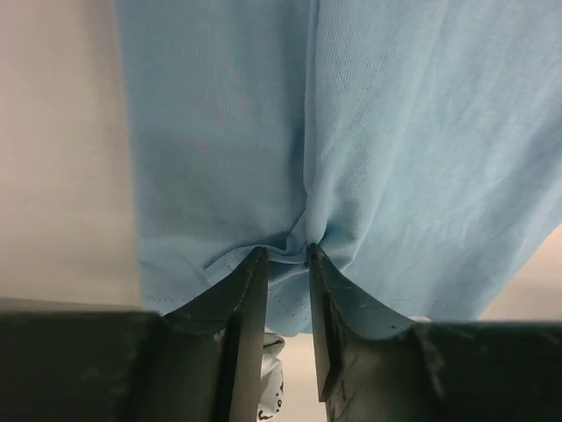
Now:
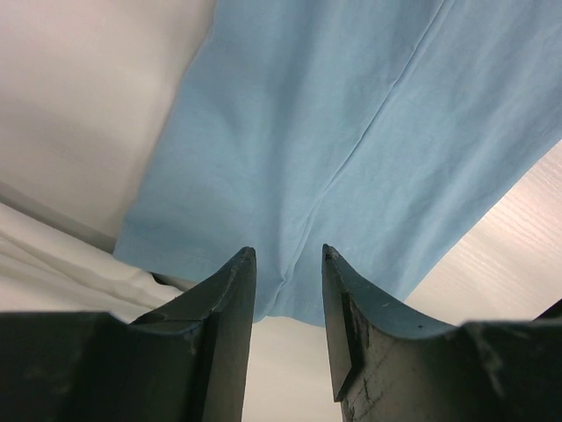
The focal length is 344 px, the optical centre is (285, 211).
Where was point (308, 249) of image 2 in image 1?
[364, 241]
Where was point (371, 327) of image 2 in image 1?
on the gripper
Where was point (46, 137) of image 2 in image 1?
out of view
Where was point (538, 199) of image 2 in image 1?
out of view
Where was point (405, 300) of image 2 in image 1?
[515, 260]
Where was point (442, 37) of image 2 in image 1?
out of view
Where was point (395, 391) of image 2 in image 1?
on the gripper
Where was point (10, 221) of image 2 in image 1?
out of view
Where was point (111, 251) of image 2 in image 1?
hidden
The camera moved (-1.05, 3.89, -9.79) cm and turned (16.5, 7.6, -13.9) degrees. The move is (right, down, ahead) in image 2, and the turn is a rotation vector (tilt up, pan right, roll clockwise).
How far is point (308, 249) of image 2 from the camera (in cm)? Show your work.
Match in image 1: (364, 241)
Lens distortion: small
Corrected for the turn = (364, 241) rotated by (-16.5, -7.6, 13.9) degrees = (299, 358)
Parallax in y = 358 − 249 = 109 px
Pixels from centre = 358 − 211 = 147 px
Depth = (focal length × move down − pixels from centre × move ahead) / parallax = (344 × 3.89 − 147 × (-9.79)) / 109 = (1338.16 − (-1439.13)) / 109 = 2777.29 / 109 = 25.5 cm
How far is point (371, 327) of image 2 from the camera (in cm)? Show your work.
Match in image 1: it moves with the camera, so can't triangulate
Depth by eye ≈ 6.6 cm
